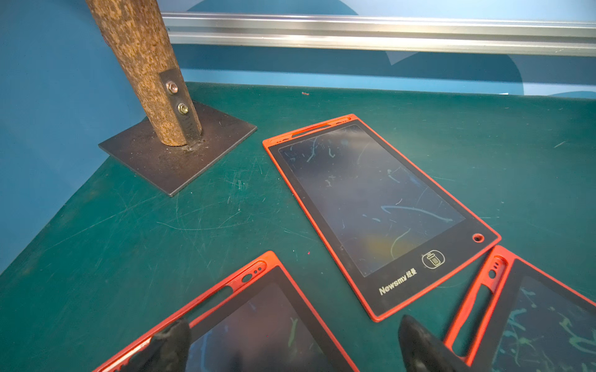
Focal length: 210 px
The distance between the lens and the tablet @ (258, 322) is 14.5 cm.
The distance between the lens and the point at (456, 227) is 19.0 cm.
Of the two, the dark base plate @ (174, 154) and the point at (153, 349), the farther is the dark base plate @ (174, 154).
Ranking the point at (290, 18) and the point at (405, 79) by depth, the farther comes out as the point at (405, 79).
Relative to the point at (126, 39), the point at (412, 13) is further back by 11.6 cm.
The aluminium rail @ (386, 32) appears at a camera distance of 27.4 cm.
